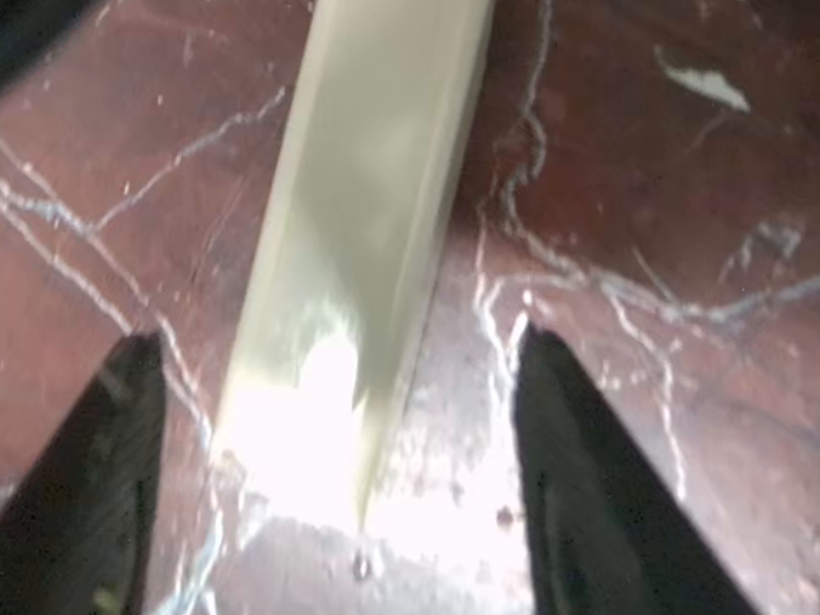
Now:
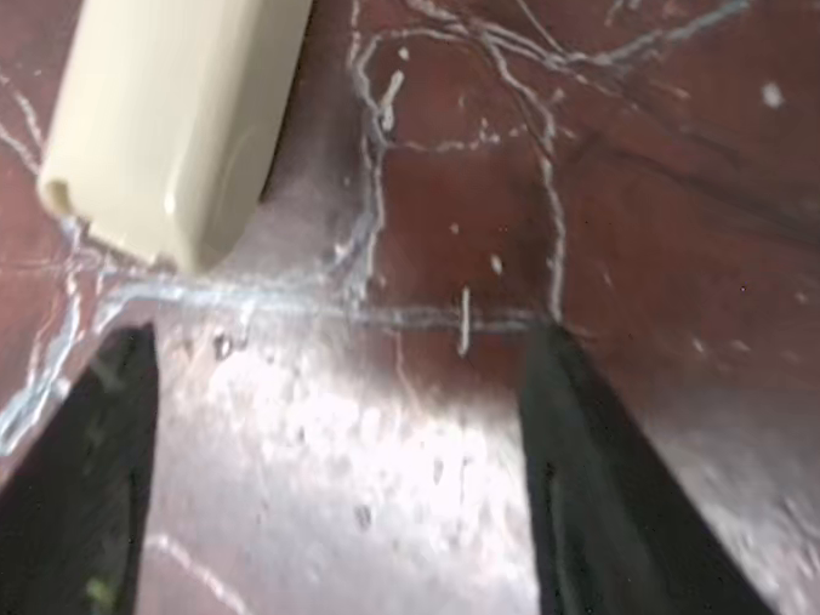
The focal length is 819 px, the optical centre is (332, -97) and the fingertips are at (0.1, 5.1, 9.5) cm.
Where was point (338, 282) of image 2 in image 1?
[470, 511]
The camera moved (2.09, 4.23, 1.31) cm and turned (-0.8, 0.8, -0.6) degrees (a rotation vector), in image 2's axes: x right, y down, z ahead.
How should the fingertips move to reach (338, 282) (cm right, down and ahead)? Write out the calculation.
In image 1: (470, 511)
Lens distortion: small, but non-square pixels can throw off triangulation
Depth by eye: about 13.8 cm
Right of the camera: about 0.1 cm
Down from the camera: about 6.0 cm
From the fingertips = (right, down, depth) - fingertips = (0.1, 6.0, 13.8) - (0.1, 5.1, 9.5) = (0.0, 0.9, 4.3) cm
Between the fingers? no
